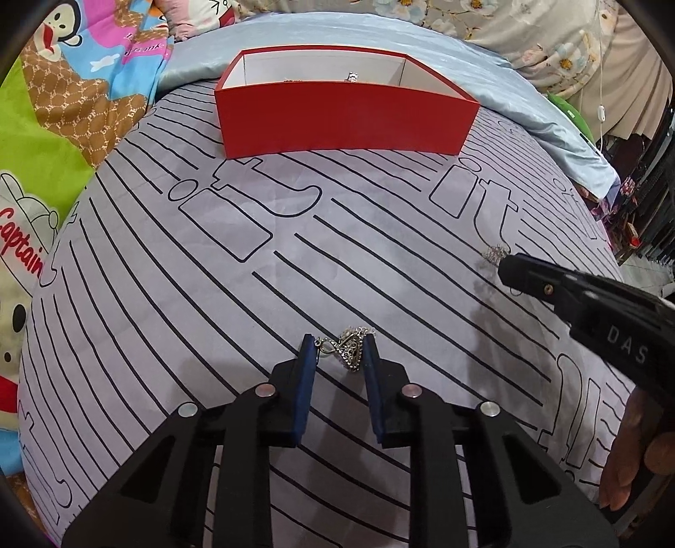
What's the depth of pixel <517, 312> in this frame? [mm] About 148 millimetres from the camera.
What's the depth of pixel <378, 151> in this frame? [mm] About 211 millimetres from the camera.
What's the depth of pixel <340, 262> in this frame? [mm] About 152 millimetres from the camera.
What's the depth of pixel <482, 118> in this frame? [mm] About 305 millimetres from the camera.
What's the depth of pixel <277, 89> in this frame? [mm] About 146 millimetres from the camera.
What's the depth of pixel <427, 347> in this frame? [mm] About 132 millimetres from the camera.
